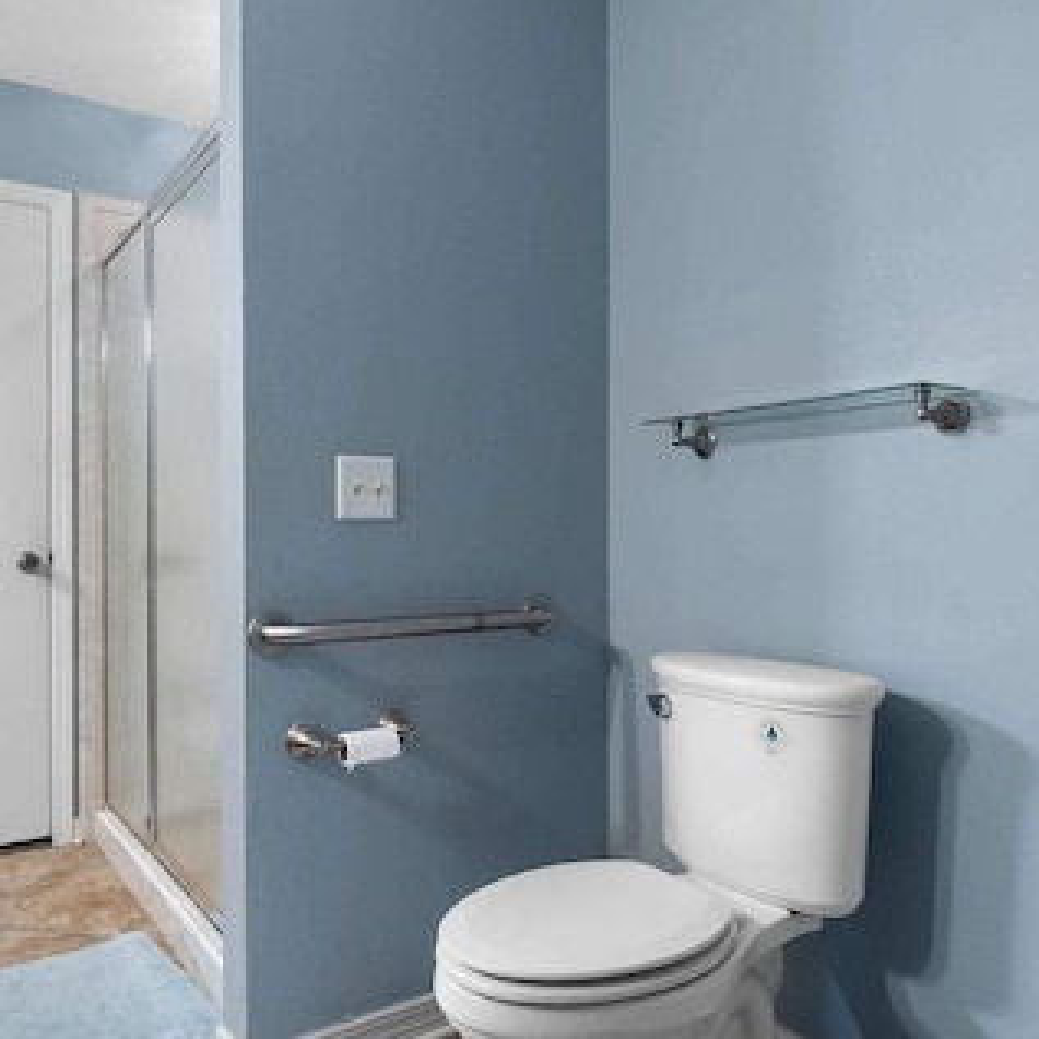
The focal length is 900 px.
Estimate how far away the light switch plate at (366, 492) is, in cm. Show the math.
Opposite edges: (366, 454), (366, 522)
Real size: about 12.4 cm
Size in the image = 522 - 454 = 68 px
Depth = focal length * real size / size in the image = 900 * 12.4 / 68 = 164.1 cm
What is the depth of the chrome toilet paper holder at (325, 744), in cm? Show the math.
Opposite edges: (285, 748), (412, 730)
Real size: about 22.4 cm
Size in the image = sqrt((412 - 285)^2 + (748 - 730)^2) = 128 px
Depth = focal length * real size / size in the image = 900 * 22.4 / 128 = 157.5 cm
